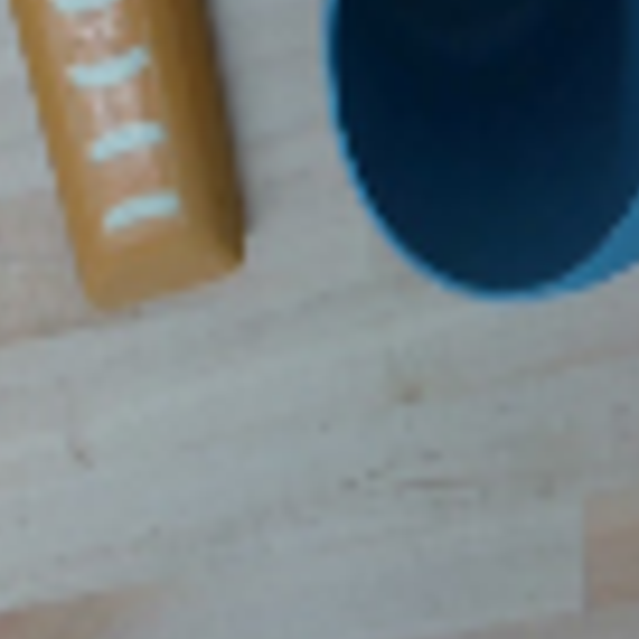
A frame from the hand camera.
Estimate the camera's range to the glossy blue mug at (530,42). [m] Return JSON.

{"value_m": 0.318}

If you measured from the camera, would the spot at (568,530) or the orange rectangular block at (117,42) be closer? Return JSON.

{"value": "orange rectangular block at (117,42)"}

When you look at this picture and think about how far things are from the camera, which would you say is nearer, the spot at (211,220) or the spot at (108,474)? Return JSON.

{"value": "spot at (211,220)"}

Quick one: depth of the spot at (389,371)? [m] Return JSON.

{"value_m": 0.356}

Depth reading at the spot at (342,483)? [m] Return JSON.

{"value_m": 0.369}

